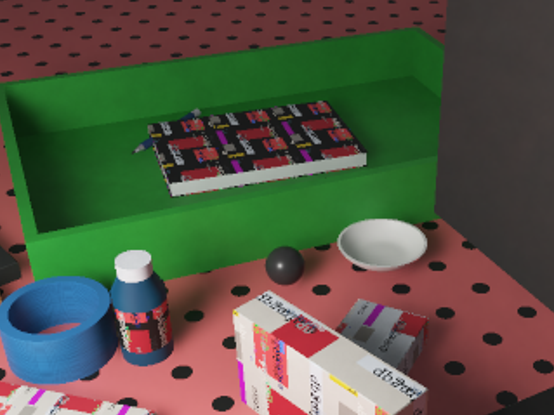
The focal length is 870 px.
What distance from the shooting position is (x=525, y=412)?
0.687 metres

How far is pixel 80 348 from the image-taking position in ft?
2.489

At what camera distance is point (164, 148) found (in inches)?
43.31

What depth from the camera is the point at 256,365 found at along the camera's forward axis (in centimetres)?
69.1

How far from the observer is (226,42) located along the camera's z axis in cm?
148.1

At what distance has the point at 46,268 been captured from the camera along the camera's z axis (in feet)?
2.770

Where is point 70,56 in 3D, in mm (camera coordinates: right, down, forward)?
(-323, -238, 1442)

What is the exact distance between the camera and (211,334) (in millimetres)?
816

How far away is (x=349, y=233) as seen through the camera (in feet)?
3.034

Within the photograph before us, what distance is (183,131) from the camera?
114.1 cm
